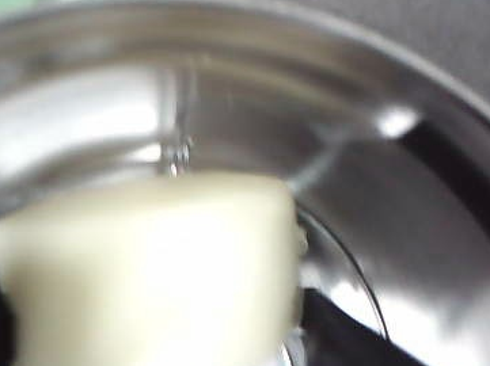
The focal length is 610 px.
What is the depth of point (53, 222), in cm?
10.2
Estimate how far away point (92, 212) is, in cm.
10.1
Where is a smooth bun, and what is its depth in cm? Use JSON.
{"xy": [148, 289], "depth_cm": 9.9}
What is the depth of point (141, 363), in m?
0.100
